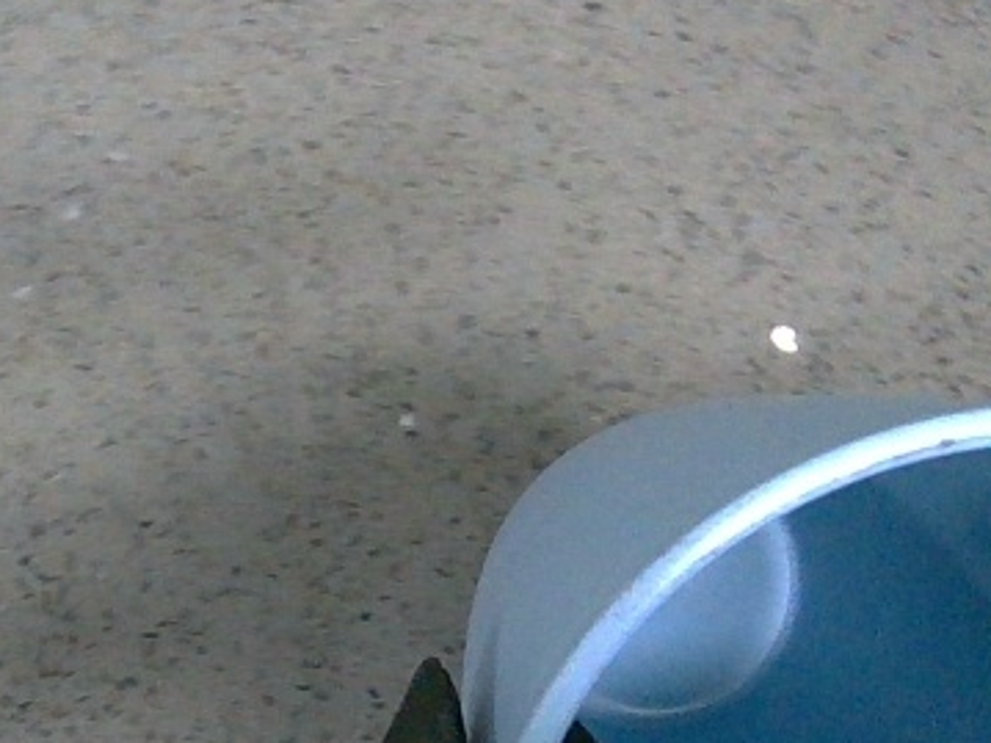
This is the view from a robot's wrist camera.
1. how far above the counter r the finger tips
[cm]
11.9 cm
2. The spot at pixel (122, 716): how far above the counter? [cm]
0.0 cm
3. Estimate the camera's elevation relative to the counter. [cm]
22.1 cm
